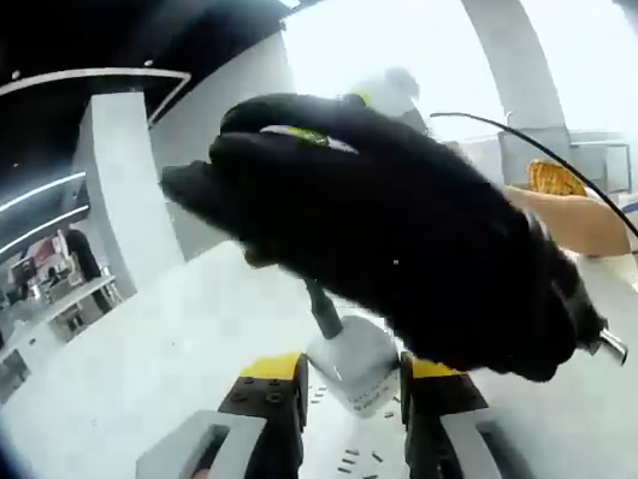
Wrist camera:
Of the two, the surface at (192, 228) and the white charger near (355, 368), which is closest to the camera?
the white charger near (355, 368)
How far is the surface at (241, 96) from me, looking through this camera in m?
2.366 meters
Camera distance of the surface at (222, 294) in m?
0.487 meters
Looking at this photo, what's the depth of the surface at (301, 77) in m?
2.111 meters
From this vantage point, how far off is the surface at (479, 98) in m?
1.537 meters
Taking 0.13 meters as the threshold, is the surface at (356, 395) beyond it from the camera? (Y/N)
N
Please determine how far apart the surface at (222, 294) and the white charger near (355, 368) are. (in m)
0.446 meters
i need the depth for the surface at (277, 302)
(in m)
0.383 meters
